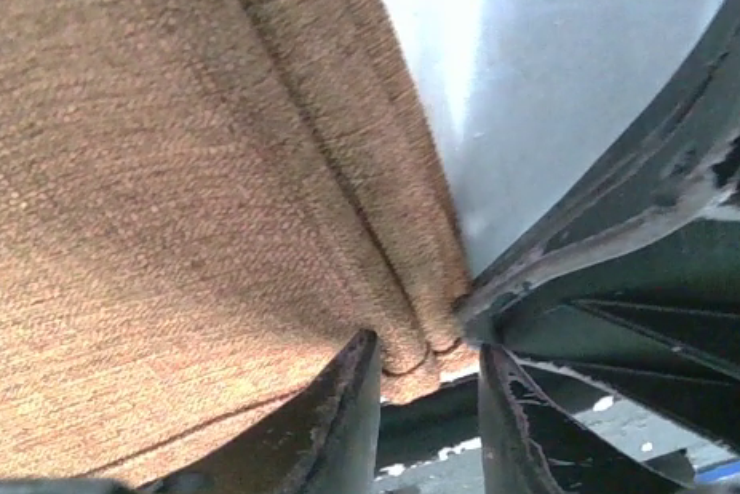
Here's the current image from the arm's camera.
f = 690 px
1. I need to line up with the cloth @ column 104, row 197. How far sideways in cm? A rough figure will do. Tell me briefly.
Best guess: 5 cm to the left.
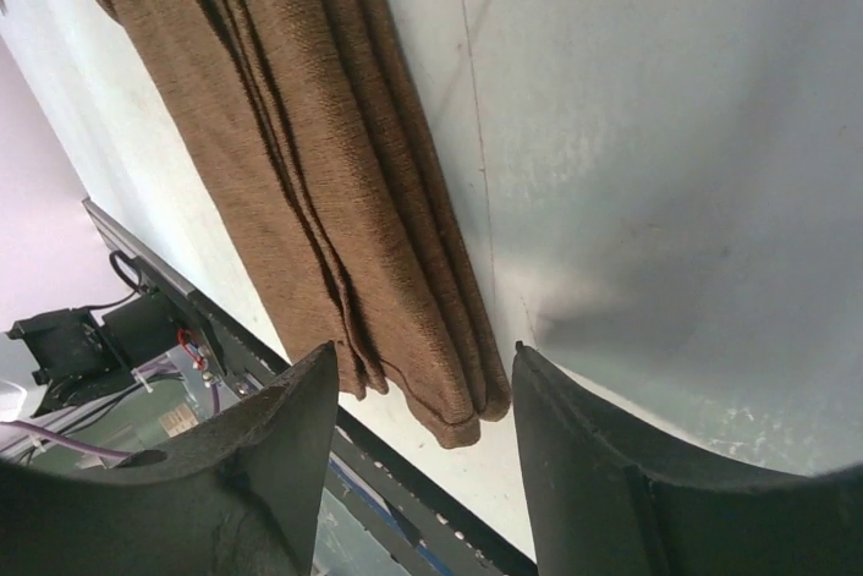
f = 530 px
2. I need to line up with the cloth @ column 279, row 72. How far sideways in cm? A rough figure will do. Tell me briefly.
Best guess: 4 cm to the left.
